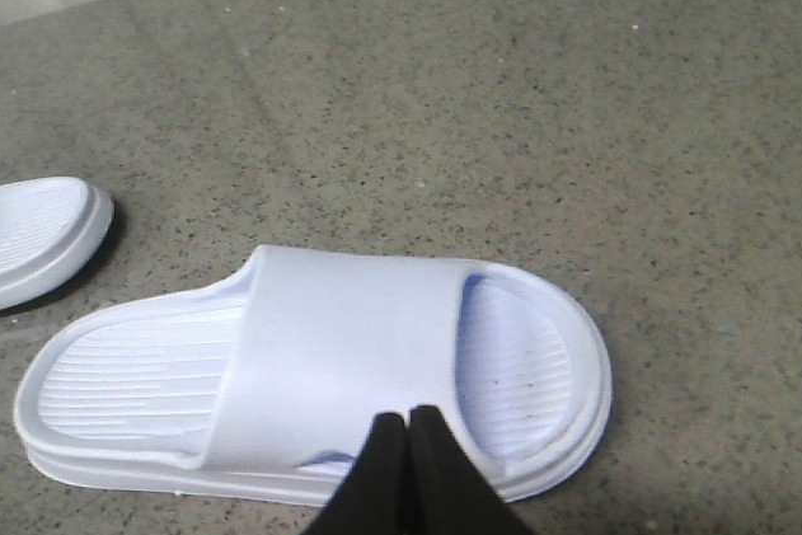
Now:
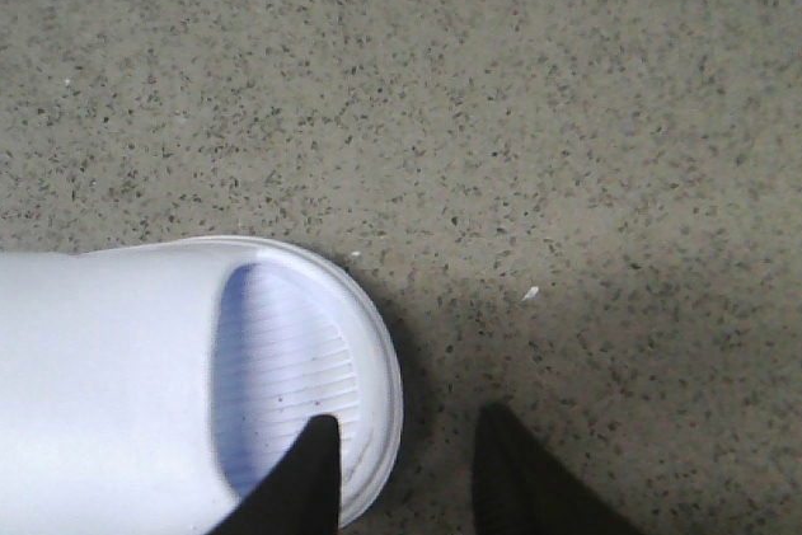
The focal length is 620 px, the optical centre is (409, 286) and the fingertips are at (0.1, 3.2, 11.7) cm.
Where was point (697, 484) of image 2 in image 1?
out of view
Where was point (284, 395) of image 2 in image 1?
[499, 380]
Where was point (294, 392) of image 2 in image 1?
[508, 377]
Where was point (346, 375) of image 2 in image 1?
[558, 362]
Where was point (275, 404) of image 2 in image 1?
[491, 386]
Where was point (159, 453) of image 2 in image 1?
[414, 387]
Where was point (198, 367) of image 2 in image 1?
[447, 330]
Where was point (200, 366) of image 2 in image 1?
[448, 329]
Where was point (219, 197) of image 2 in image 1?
[447, 239]
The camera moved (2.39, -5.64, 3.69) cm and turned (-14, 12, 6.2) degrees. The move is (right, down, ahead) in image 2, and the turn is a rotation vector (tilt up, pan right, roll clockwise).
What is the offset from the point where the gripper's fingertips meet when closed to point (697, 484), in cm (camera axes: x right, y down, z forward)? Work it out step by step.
Same point in image 1: out of view, so can't triangulate
Depth by eye ≈ 18.0 cm
Right of the camera = (x - centre x) × depth / focal length = (697 - 409) × 18.0 / 620 = 8.4 cm
Down from the camera = (y - centre y) × depth / focal length = (484 - 286) × 18.0 / 620 = 5.7 cm
Offset = (right, down, depth) - fingertips = (8.4, 5.7, 18.0) - (0.1, 3.2, 11.7) = (8.3, 2.5, 6.3) cm
Between the fingers? no
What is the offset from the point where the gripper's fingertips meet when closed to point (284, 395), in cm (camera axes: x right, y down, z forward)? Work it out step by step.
Same point in image 1: (499, 380)
Lens distortion: small
With the camera's turn undone = (499, 380) rotated by (14, -12, -6.2) degrees = (369, 224)
Shift in y = 224 - 395 = -171 px
Pixels from centre = 224 - 286 = -62 px
Depth = (focal length × move down - pixels from centre × move ahead) / shift = (620 × (-5.64) - (-62) × 3.69) / (-171) = (-3496.8 - (-228.78)) / (-171) = -3268.02 / (-171) = 19.1 cm
Right of the camera = (x - centre x) × depth / focal length = (284 - 409) × 19.1 / 620 = -3.9 cm
Down from the camera = (y - centre y) × depth / focal length = (395 - 286) × 19.1 / 620 = 3.4 cm
Offset = (right, down, depth) - fingertips = (-3.9, 3.4, 19.1) - (0.1, 3.2, 11.7) = (-4.0, 0.2, 7.4) cm
Between the fingers? no
